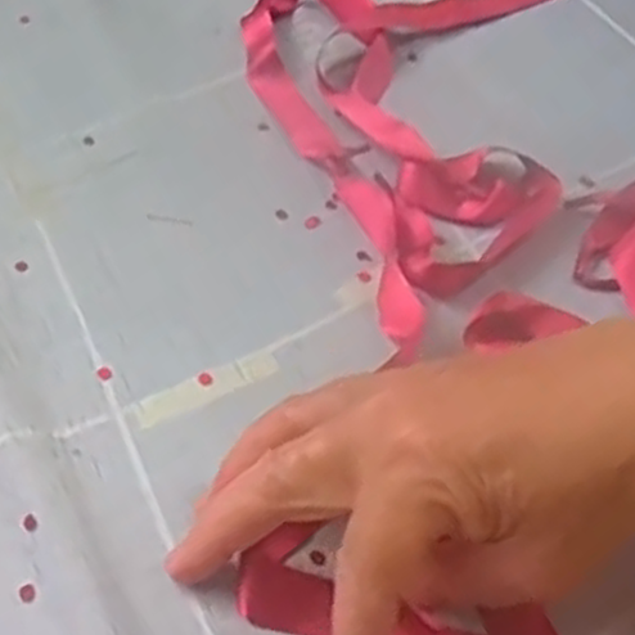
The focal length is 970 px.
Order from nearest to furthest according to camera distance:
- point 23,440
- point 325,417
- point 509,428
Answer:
point 509,428 < point 325,417 < point 23,440

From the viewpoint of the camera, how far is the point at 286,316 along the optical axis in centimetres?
39.2

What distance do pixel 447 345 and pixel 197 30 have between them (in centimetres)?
24.0

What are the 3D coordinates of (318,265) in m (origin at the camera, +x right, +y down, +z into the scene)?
(0.000, -0.022, 0.412)

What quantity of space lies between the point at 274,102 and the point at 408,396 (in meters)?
0.237

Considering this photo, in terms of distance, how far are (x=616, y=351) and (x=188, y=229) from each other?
0.668 ft

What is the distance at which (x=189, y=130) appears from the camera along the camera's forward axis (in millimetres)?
464

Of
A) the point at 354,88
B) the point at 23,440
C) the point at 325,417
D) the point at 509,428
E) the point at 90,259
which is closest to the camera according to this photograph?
the point at 509,428

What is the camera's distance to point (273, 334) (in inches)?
15.21

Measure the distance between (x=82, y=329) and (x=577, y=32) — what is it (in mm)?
326

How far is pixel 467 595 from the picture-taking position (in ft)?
0.962

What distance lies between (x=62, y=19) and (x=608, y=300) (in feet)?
1.041

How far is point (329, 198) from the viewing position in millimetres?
436

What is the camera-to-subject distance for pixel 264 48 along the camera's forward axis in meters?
0.493

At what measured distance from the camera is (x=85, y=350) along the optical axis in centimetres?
37.5

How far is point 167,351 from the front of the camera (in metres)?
0.378

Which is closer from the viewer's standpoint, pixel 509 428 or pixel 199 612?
pixel 509 428

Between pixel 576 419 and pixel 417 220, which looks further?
pixel 417 220

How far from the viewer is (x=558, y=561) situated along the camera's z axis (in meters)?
0.266

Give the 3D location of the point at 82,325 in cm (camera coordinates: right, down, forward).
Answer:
(-9.4, 0.3, 38.3)

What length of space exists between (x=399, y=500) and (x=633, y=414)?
6.6cm

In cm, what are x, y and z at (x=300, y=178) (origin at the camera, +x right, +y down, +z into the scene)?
(-0.8, -6.4, 44.4)

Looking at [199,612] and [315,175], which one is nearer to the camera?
[199,612]
